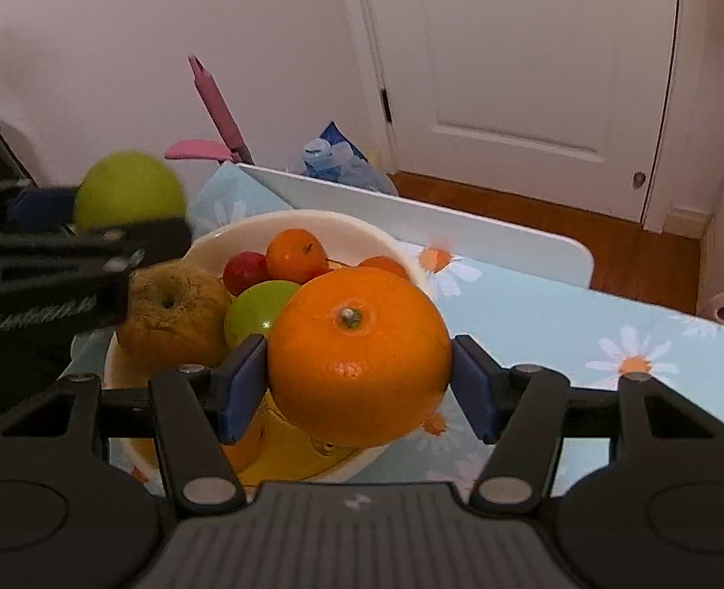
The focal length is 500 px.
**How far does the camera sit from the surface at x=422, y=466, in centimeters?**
25.2 cm

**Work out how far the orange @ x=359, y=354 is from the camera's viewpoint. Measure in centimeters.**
12.2 cm

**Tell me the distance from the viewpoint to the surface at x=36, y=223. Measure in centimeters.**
19.8 cm

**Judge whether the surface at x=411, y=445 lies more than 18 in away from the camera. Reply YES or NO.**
NO

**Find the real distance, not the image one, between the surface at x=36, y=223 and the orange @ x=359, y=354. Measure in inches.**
6.9 in

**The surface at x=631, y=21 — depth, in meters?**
0.836 m

